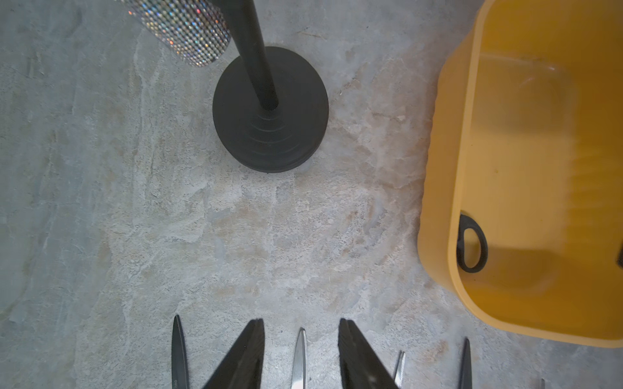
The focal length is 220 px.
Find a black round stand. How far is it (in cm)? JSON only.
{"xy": [271, 101], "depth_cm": 18.0}
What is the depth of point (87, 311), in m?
0.203
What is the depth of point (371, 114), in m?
0.214
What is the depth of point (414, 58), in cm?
21.6
